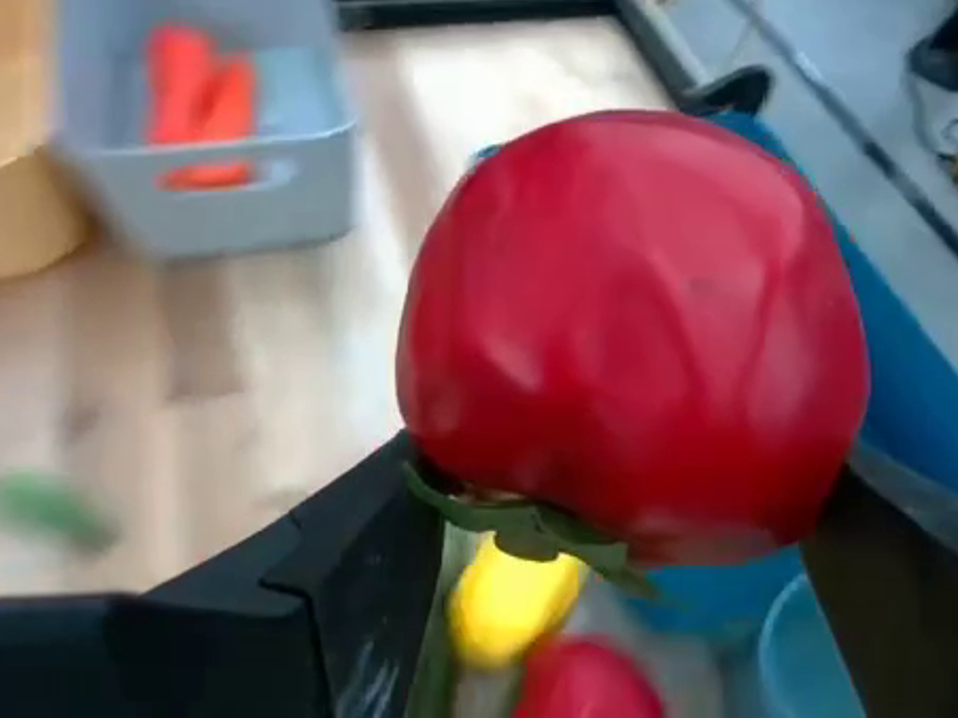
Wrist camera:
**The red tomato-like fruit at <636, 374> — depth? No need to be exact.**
8 centimetres

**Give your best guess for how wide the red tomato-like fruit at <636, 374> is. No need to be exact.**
6 centimetres

